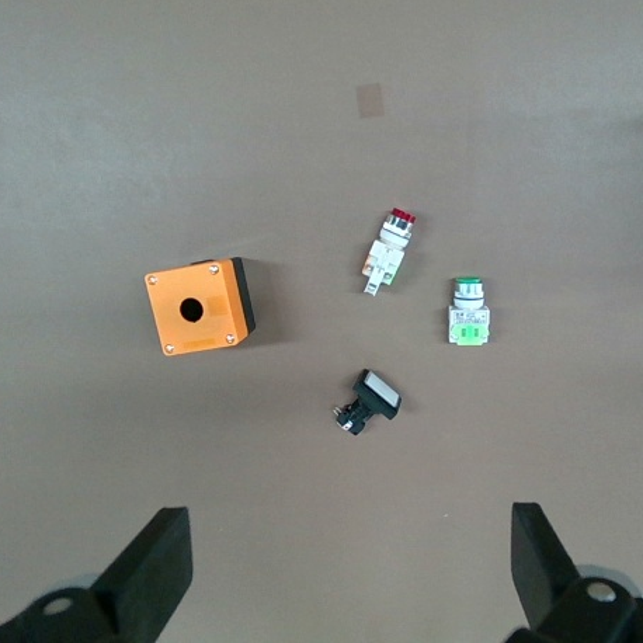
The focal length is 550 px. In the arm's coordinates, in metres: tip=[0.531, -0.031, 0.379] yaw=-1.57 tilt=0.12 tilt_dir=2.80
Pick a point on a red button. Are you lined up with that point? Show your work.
Red button: pixel (388, 247)
Spot straight below the gripper: (394, 298)
Gap right in the image: about -0.004 m
Gap up in the image: about 0.052 m
Image right, in the arm's axes = (cos(yaw), sin(yaw)) = (cos(-1.57), sin(-1.57)) = (0.001, -1.000)
Image up, in the arm's axes = (-sin(yaw), cos(yaw)) = (1.000, 0.001)
Move = gap right * image right + gap up * image up = -0.004 * (0.001, -1.000) + 0.052 * (1.000, 0.001) = (0.052, 0.004) m
Goal = tip + move = (0.531, -0.031) + (0.052, 0.004) = (0.583, -0.027) m
Distance to move = sqrt(0.052^2 + 0.004^2) = 0.052 m
Lined up (within 0.02 m)? 0.052 >= 0.02, so no
